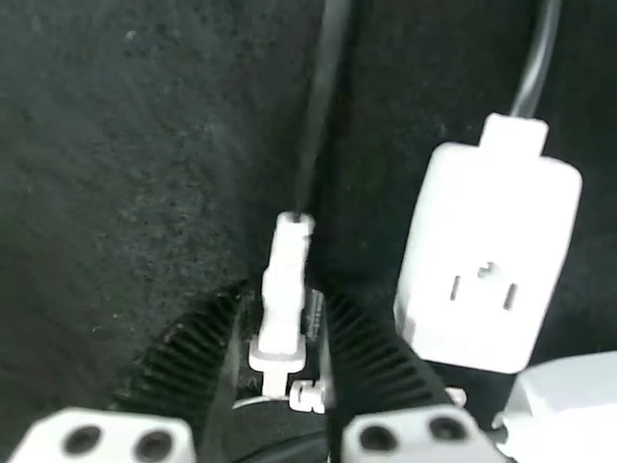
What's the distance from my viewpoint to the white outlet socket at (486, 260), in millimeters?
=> 94 millimeters
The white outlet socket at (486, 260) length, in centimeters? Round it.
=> 6 centimeters
